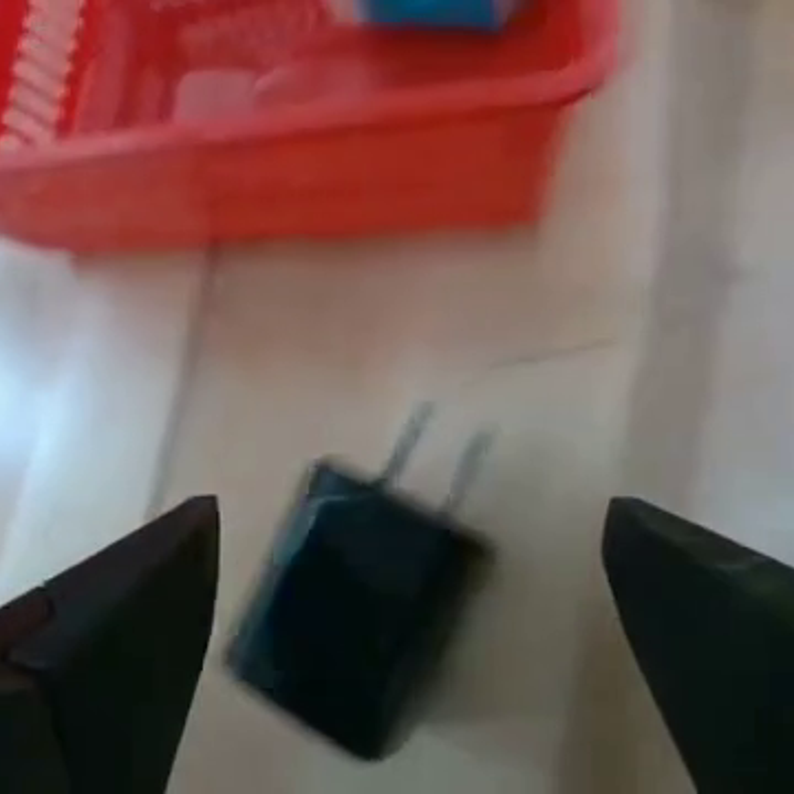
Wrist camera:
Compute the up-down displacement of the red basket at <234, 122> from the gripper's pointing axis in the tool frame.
Up by 2.3 inches.

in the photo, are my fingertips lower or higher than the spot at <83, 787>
Higher.

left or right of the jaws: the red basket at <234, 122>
Left.

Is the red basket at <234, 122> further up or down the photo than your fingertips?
Up.

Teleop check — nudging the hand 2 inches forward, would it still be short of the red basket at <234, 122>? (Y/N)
N.

